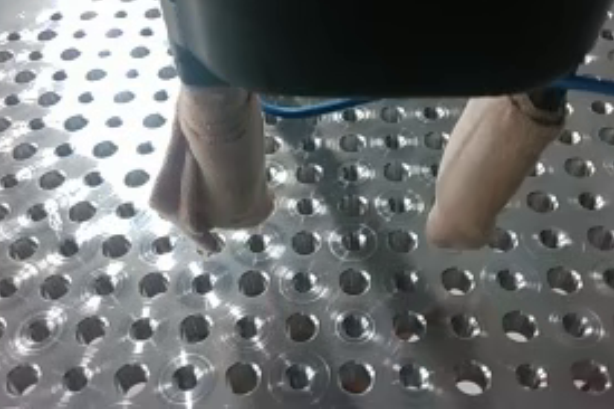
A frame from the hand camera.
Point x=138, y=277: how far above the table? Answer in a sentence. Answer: Its height is 0.0 cm.
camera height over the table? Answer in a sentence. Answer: It's 15.8 cm up.
